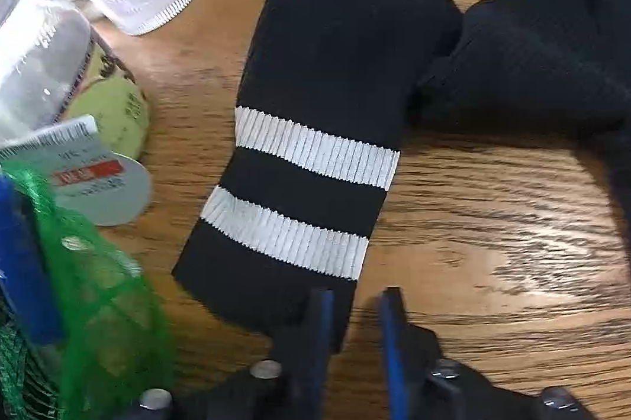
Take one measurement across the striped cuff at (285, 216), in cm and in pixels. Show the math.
Real span ≈ 8.3 cm
Edge pixels: (250, 328), (313, 128)
Apparent span = √((313 − 250)² + (328 − 128)²) = 210 px
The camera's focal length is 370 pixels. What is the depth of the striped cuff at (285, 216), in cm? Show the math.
Depth = focal length × real span ÷ apparent span = 370 × 8.3 ÷ 210 = 14.6 cm
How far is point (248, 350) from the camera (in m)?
0.135
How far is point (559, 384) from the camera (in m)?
0.115
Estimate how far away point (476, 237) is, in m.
0.140
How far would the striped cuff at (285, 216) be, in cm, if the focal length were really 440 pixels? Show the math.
Depth = focal length × real span ÷ apparent span = 440 × 8.3 ÷ 210 = 17.4 cm
